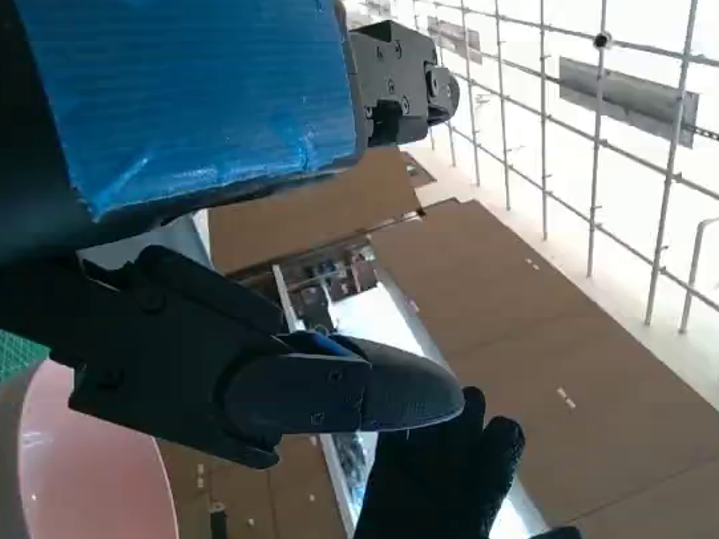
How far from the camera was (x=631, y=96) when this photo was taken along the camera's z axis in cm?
311.4

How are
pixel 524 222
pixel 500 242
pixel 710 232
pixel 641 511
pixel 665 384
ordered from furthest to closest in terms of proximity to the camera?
pixel 524 222 → pixel 500 242 → pixel 710 232 → pixel 665 384 → pixel 641 511

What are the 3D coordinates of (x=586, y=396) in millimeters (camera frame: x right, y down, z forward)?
(1121, 626, 2521)

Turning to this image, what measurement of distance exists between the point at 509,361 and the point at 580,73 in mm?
2018

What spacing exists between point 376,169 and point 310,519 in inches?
110.31

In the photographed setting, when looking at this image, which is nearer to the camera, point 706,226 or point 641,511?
point 641,511

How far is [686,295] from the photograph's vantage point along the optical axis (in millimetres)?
3183

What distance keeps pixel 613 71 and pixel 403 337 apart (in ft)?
6.93

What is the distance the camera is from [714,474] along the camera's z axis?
2.11m

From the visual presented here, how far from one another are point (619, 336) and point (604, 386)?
0.38 meters

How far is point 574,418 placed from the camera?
2437 millimetres

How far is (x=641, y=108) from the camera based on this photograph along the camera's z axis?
10.107 ft

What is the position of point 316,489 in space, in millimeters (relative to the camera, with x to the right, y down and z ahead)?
(-199, 1038, 2438)

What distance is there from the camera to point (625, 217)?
3.51m

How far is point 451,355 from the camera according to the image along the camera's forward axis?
2.90 metres

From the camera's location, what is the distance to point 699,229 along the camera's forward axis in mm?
2975

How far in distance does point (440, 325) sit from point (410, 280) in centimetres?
48.6

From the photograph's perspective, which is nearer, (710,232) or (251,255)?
(710,232)

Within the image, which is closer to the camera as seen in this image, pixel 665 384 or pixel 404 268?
pixel 665 384

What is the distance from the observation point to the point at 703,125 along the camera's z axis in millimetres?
2777

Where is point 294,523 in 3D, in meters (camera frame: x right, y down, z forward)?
(-0.291, 1.141, 2.311)

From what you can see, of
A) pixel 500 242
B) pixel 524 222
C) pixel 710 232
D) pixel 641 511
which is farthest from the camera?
pixel 524 222

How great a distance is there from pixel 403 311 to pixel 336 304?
59.5cm
